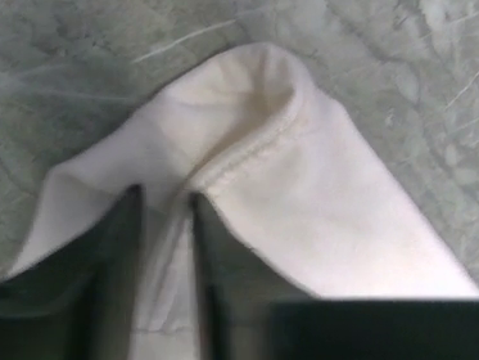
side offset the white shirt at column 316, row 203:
right 5 cm
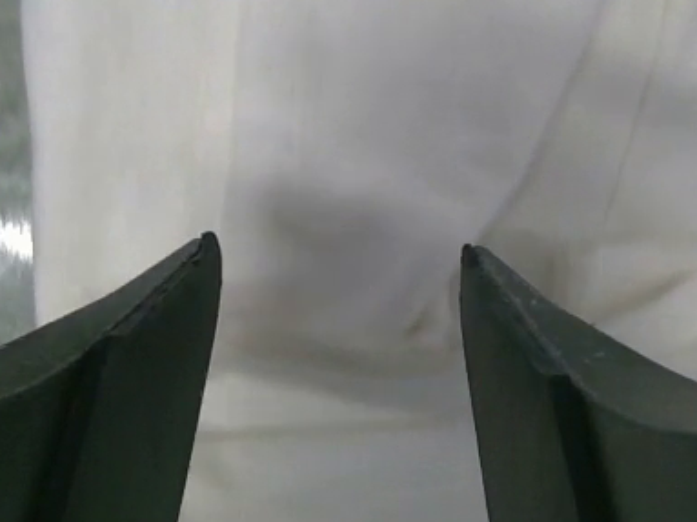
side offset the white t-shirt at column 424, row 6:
right 2 cm
